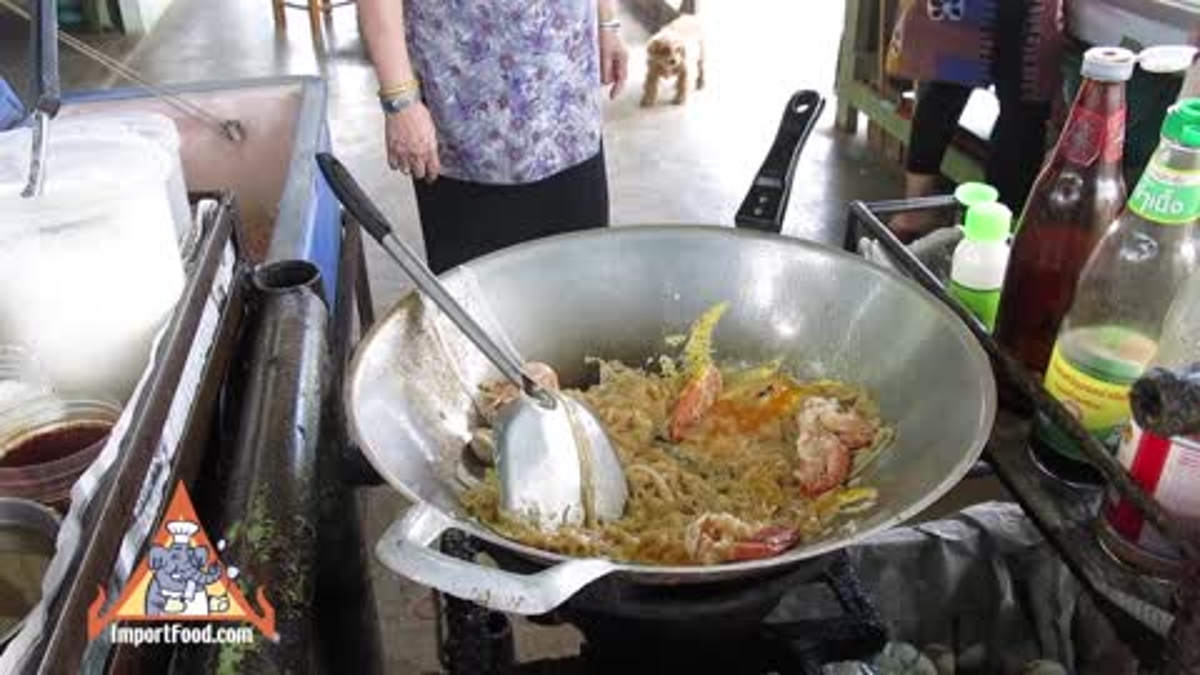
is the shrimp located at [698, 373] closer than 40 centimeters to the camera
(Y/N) N.
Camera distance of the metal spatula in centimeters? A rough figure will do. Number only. 90
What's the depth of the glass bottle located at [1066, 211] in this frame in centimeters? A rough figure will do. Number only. 93
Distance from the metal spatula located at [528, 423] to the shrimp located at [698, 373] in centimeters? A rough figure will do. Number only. 17
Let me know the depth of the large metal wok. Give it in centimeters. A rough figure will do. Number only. 107
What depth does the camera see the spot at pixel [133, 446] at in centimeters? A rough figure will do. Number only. 81
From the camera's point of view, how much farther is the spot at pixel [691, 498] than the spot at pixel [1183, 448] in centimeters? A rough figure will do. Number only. 16
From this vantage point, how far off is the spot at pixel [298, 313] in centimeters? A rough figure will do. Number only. 103
